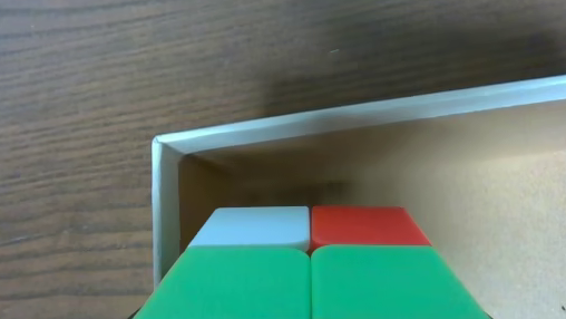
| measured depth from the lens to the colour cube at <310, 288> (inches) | 2.5 |
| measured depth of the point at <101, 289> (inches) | 7.8 |
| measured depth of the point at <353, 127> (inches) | 3.7 |
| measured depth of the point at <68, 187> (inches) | 8.4 |
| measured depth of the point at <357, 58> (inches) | 8.0 |
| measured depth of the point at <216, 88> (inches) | 8.4 |
